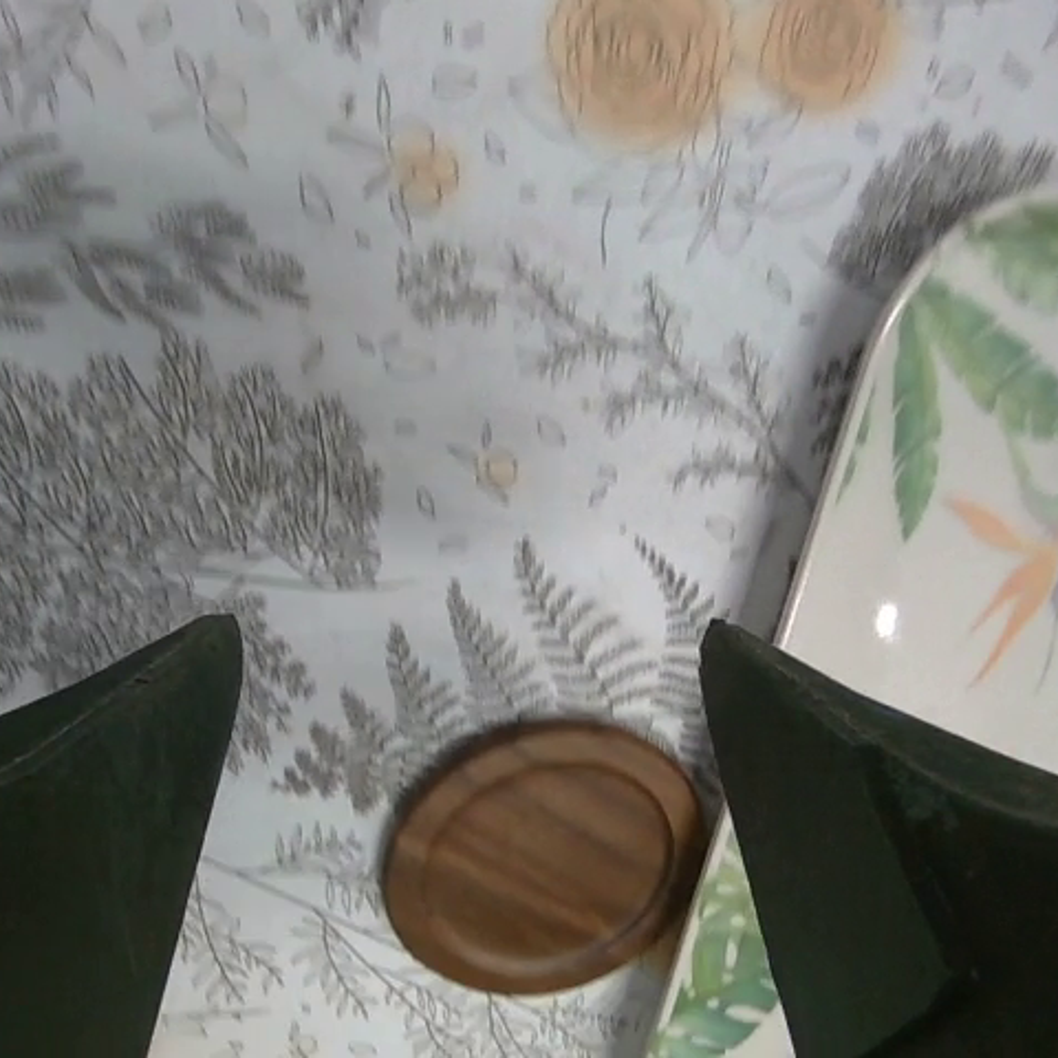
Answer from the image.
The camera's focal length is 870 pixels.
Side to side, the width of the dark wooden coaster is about 9 centimetres.
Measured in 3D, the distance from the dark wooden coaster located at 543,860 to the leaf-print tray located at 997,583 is 14 centimetres.
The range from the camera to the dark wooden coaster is 23 centimetres.
